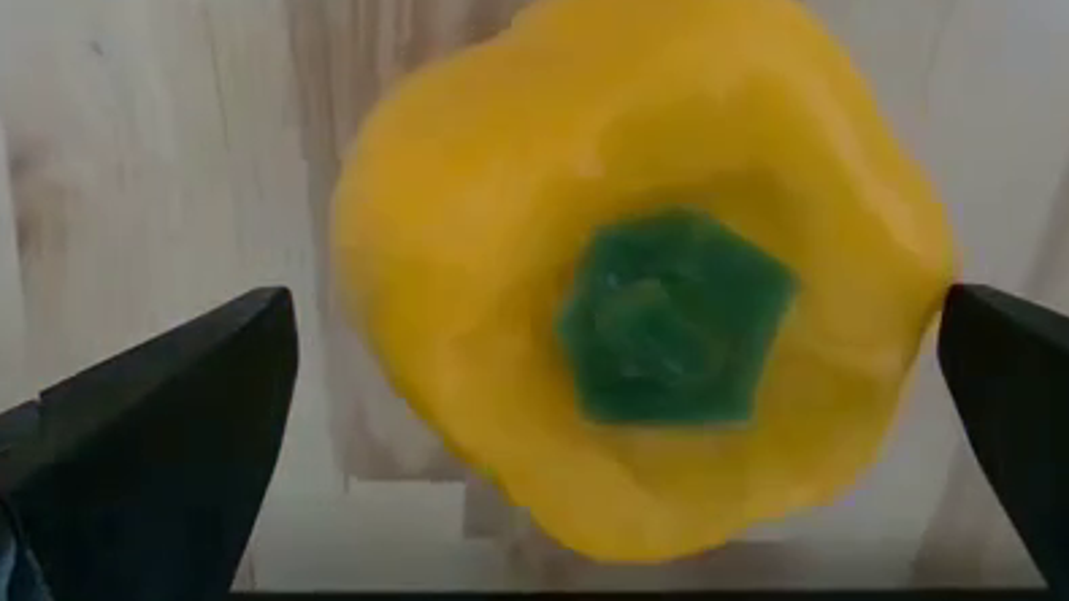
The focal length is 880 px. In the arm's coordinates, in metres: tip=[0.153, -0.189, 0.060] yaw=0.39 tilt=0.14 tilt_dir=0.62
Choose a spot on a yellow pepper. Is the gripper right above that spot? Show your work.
Yellow pepper: at (637, 247)
Where the gripper would land: (620, 332)
Error right in the picture ≈ 0.002 m
Error up in the picture ≈ 0.011 m
Picture right, in the arm's axes = (cos(yaw), sin(yaw)) = (cos(0.39), sin(0.39)) = (0.925, 0.380)
Picture up, in the arm's axes = (-sin(yaw), cos(yaw)) = (-0.380, 0.925)
Move = error right × picture right + error up × picture up = 0.002 × (0.925, 0.380) + 0.011 × (-0.380, 0.925) = (-0.002, 0.011) m
Target = tip + move = (0.153, -0.189) + (-0.002, 0.011) = (0.151, -0.178) m
Distance to move = √((-0.002)² + 0.011²) = 0.011 m
Lined up (within 0.02 m)? 0.011 < 0.02, so yes
